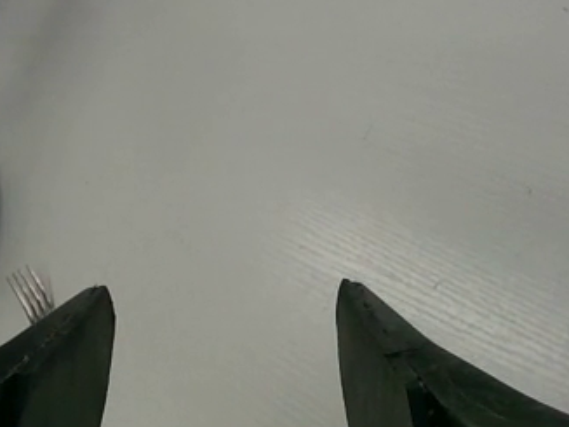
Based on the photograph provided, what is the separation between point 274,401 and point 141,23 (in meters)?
0.329

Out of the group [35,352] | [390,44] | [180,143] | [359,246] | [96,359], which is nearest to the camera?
[35,352]

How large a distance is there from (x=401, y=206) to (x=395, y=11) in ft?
0.424

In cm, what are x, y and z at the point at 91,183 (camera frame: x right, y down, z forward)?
(-14.8, -2.3, 52.0)

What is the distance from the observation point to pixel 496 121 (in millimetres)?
372

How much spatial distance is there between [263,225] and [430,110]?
12.0 cm

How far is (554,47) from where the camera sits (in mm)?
370

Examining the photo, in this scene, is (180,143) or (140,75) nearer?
(180,143)

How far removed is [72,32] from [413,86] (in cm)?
34.1

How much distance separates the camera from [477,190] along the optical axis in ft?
1.194

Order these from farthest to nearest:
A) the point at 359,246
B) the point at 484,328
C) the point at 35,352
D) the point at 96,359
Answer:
1. the point at 359,246
2. the point at 484,328
3. the point at 96,359
4. the point at 35,352

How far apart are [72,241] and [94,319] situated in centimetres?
40.5

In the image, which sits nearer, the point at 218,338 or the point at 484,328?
the point at 484,328

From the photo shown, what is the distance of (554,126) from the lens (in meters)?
0.356

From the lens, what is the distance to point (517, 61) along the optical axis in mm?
377

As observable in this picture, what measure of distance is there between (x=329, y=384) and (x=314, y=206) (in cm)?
10.3

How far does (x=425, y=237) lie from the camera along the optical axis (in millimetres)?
370

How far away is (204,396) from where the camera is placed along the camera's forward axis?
0.407 m

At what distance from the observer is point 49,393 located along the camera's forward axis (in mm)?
97

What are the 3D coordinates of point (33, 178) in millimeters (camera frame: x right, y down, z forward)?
(-207, -29, 558)

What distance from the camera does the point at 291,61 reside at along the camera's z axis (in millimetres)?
456

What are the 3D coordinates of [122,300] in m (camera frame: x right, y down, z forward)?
(-0.110, 0.059, 0.464)

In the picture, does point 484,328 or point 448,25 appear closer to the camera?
point 484,328
